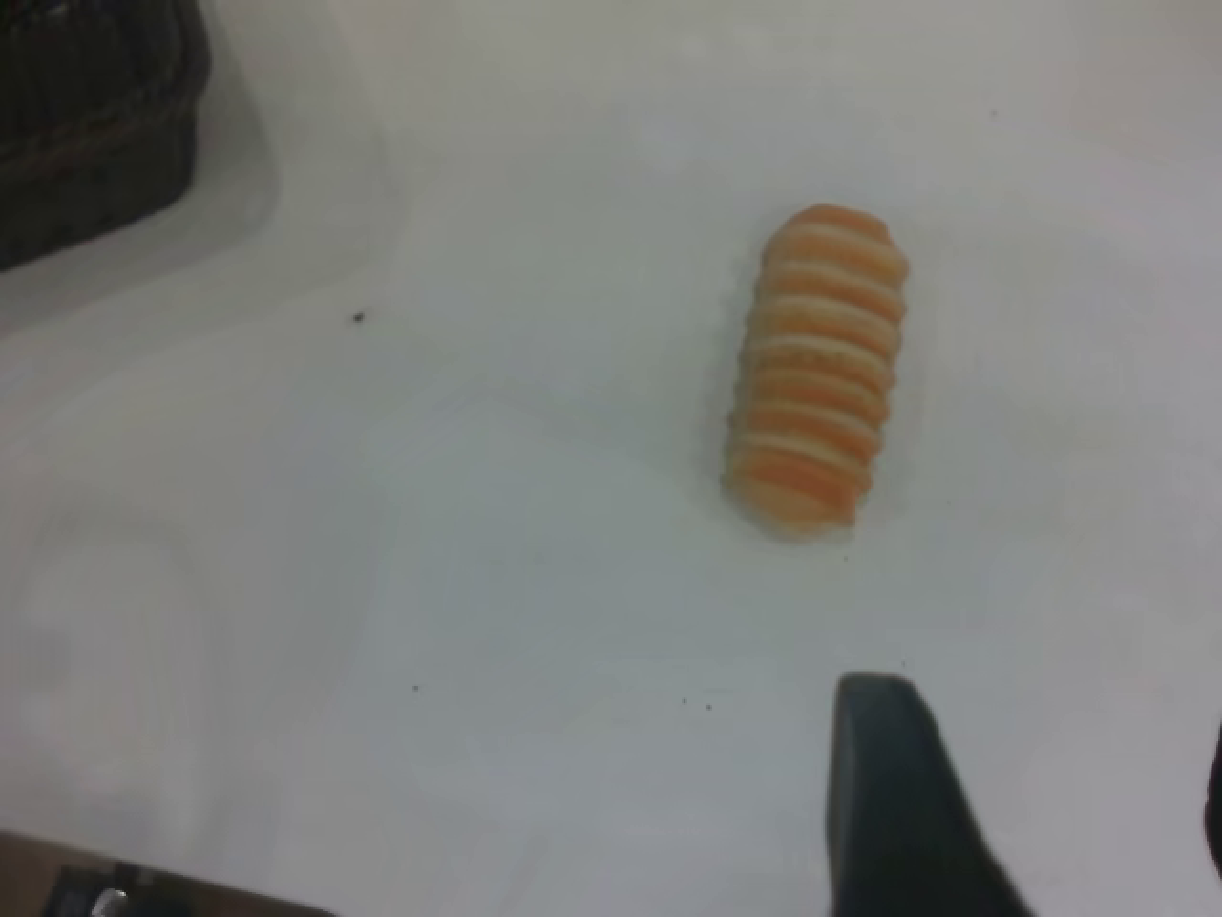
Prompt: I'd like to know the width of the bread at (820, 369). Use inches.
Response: The bread at (820, 369): about 2.6 in.

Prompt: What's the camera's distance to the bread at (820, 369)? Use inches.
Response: It's about 19.0 in away.

